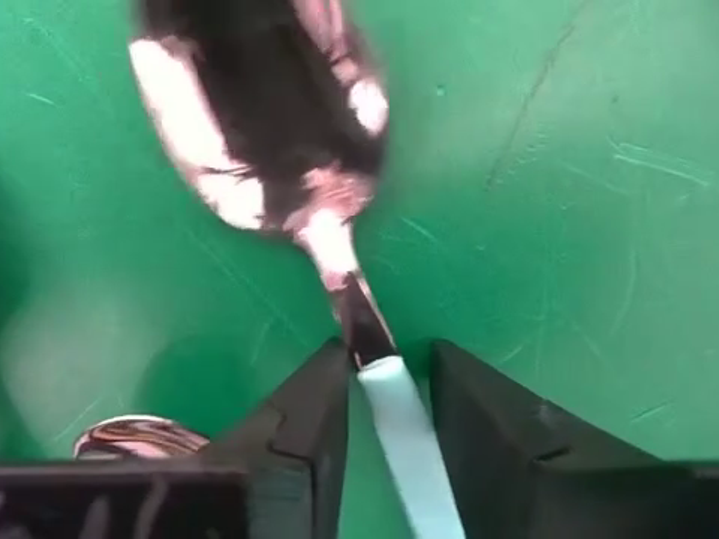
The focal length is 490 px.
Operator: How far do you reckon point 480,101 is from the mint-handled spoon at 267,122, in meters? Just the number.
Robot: 0.039
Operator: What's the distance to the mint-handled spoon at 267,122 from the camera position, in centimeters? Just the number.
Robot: 8.8
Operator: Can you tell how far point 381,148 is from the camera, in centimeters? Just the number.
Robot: 9.2
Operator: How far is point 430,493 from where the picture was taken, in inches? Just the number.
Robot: 4.3
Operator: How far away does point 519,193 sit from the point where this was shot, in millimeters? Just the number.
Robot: 94
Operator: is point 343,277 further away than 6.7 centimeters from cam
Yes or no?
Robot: Yes
